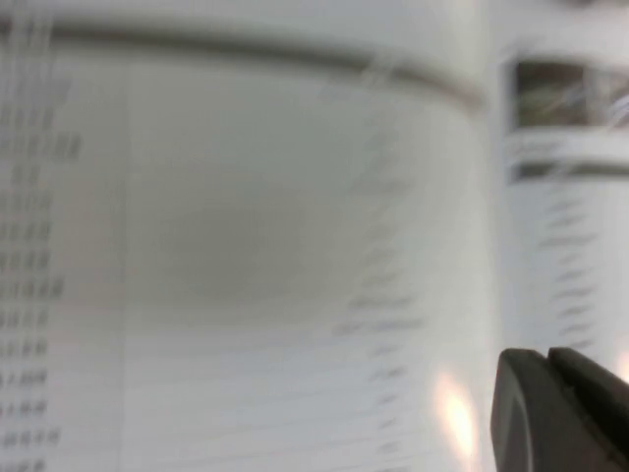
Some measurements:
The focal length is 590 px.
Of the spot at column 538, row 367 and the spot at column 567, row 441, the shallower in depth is the spot at column 567, row 441.
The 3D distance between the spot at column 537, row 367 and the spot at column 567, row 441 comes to two centimetres.
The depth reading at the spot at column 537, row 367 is ten centimetres.
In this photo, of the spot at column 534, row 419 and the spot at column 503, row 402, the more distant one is the spot at column 503, row 402.
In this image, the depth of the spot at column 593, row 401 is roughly nine centimetres.
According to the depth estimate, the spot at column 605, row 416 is nine centimetres from the camera.
